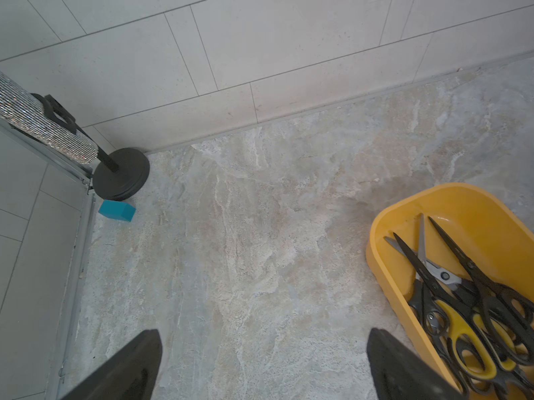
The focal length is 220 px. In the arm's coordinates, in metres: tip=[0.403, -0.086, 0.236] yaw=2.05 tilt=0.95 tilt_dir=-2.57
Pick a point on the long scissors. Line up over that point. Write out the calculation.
Long scissors: at (497, 296)
Going straight down, the gripper lands at: (289, 333)
Error right in the image ≈ 0.249 m
Error up in the image ≈ 0.035 m
Image right, in the arm's axes = (cos(yaw), sin(yaw)) = (cos(2.05), sin(2.05)) = (-0.461, 0.887)
Image up, in the arm's axes = (-sin(yaw), cos(yaw)) = (-0.887, -0.461)
Move = error right × image right + error up × image up = 0.249 × (-0.461, 0.887) + 0.035 × (-0.887, -0.461) = (-0.146, 0.205) m
Target = tip + move = (0.403, -0.086) + (-0.146, 0.205) = (0.257, 0.119) m
Length of the move = √((-0.146)² + 0.205²) = 0.252 m
Lined up before the move (within 0.02 m)? 0.252 ≥ 0.02, so no
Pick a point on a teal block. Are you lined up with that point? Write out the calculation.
Teal block: at (116, 210)
Going straight down, the gripper lands at: (289, 333)
Error right in the image ≈ -0.289 m
Error up in the image ≈ 0.178 m
Image right, in the arm's axes = (cos(yaw), sin(yaw)) = (cos(2.05), sin(2.05)) = (-0.461, 0.887)
Image up, in the arm's axes = (-sin(yaw), cos(yaw)) = (-0.887, -0.461)
Move = error right × image right + error up × image up = -0.289 × (-0.461, 0.887) + 0.178 × (-0.887, -0.461) = (-0.025, -0.338) m
Target = tip + move = (0.403, -0.086) + (-0.025, -0.338) = (0.378, -0.424) m
Length of the move = √((-0.025)² + (-0.338)²) = 0.339 m
Lined up (within 0.02 m)? 0.339 ≥ 0.02, so no
